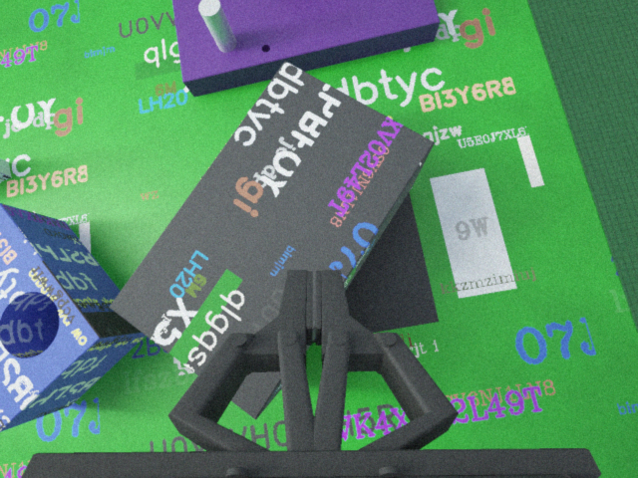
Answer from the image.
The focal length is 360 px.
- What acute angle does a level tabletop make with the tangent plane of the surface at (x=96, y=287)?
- 90 degrees
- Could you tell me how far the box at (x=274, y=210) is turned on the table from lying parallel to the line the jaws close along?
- 56 degrees
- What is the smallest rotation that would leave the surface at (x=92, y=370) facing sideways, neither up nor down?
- 0 degrees
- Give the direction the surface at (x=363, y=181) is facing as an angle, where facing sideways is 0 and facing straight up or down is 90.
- 90 degrees
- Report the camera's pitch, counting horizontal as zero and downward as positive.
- 79 degrees
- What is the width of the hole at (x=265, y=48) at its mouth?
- 0.6 centimetres
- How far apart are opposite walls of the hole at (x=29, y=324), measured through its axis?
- 3.6 centimetres
